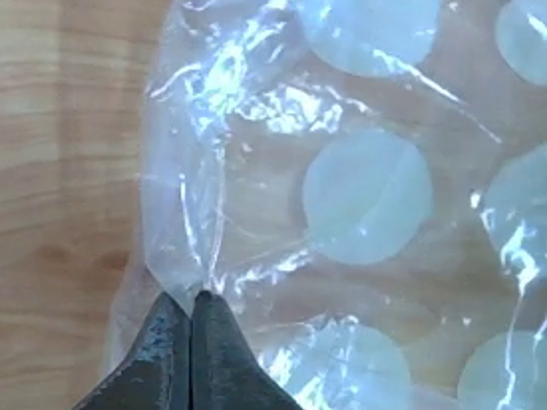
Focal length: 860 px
What's the camera's distance to point (x=452, y=116)?
A) 17.6 cm B) 35.5 cm
A
Is distance camera to point (x=470, y=18) smaller than 40 cm?
A) No B) Yes
B
Point (x=400, y=289) from point (x=452, y=116), distance?
A) 3.6 cm B) 2.1 cm C) 6.5 cm D) 1.2 cm
A
What's the camera's distance to point (x=426, y=156)?
A) 17.6 cm B) 62.5 cm C) 33.1 cm D) 9.3 cm
A
Report the depth value at point (x=215, y=58).
A) 7.6 cm B) 16.0 cm
B
